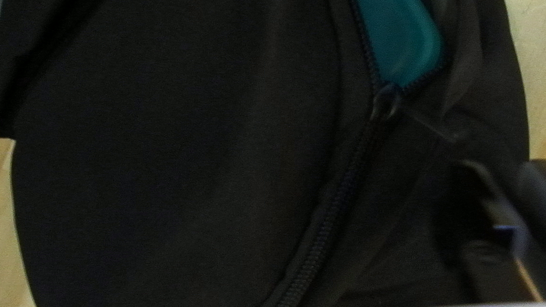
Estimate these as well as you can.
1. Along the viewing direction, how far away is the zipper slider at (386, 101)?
About 6.7 in
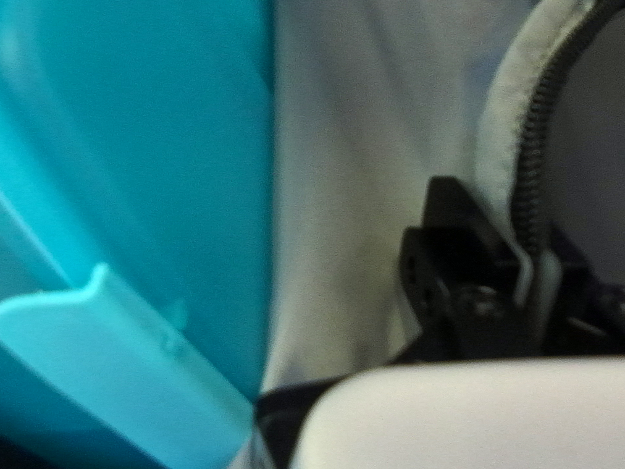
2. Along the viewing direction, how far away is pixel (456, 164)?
About 7.3 in
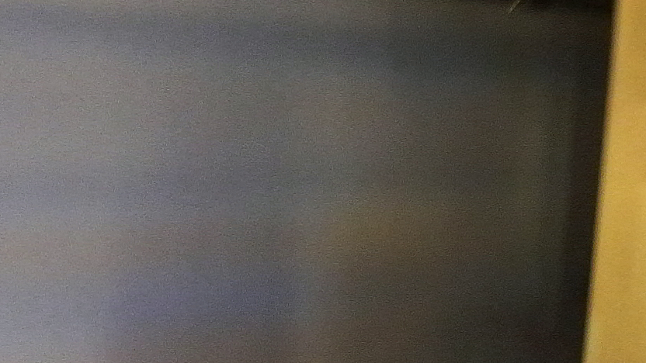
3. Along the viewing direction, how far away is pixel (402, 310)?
About 29.4 in
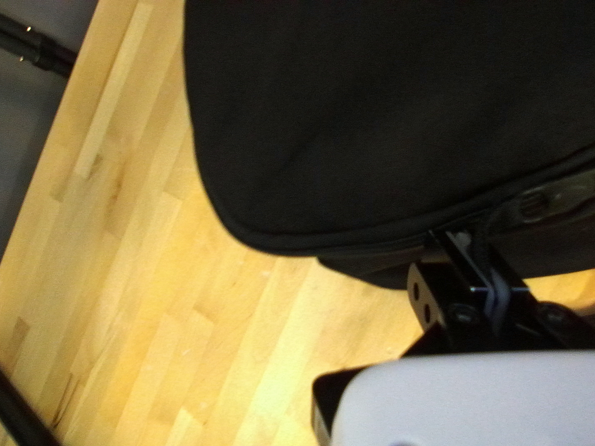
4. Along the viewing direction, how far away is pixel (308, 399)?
About 11.7 in
